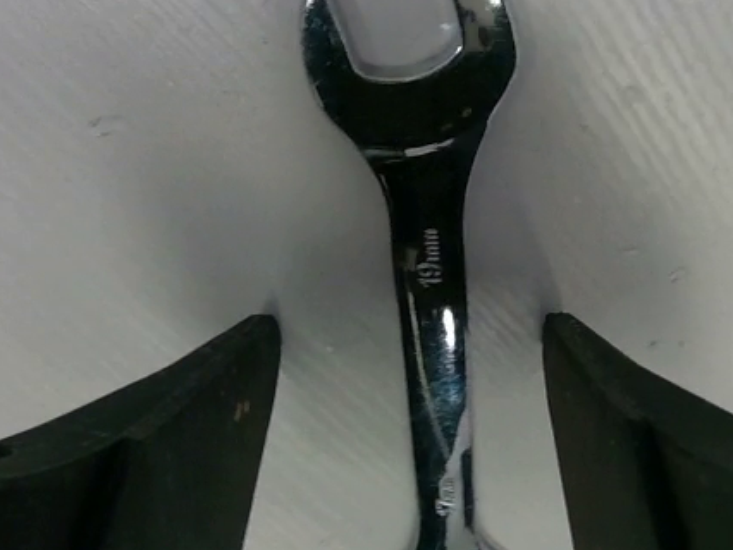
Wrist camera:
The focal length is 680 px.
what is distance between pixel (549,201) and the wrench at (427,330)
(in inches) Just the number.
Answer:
1.5
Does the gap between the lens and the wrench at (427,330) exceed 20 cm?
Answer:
No.
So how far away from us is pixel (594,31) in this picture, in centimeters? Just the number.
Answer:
11.4
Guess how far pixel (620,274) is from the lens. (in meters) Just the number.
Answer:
0.137
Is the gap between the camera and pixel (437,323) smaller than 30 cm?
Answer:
Yes.
